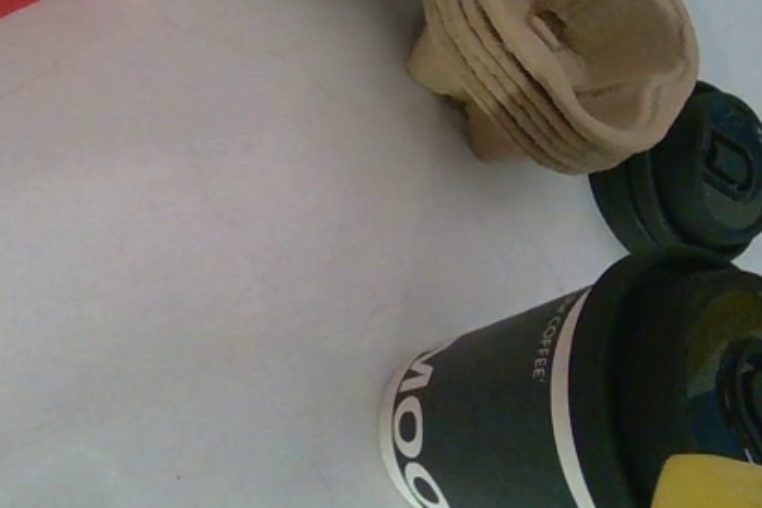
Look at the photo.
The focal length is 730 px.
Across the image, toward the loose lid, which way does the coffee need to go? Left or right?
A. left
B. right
B.
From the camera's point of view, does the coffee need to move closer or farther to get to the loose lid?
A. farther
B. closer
A.
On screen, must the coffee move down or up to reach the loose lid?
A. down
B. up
B.
